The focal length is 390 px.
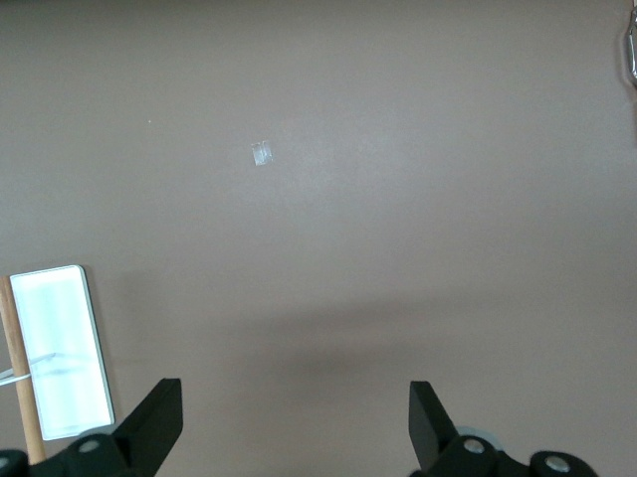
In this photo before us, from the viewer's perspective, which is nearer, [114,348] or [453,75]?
[453,75]

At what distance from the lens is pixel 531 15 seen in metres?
0.505

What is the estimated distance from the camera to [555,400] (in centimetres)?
52.7

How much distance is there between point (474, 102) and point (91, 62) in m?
0.527

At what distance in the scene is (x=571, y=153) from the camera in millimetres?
512

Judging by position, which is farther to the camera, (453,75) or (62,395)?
(62,395)

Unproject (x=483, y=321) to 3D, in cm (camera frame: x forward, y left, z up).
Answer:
(52.6, -22.1, -10.8)

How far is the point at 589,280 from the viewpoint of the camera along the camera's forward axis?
51.8 centimetres

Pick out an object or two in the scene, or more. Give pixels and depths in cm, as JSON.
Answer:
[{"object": "white tray", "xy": [60, 363], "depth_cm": 55.0}]

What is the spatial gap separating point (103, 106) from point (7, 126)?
14.0cm

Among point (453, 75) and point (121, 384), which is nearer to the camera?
point (453, 75)

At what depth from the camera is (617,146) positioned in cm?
50.9

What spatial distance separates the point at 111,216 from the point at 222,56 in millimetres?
270

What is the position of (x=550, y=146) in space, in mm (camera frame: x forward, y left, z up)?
(512, -307, 129)

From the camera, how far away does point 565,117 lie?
0.510 metres

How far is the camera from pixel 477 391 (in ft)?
1.738

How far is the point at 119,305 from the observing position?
543mm

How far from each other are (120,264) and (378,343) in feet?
1.237
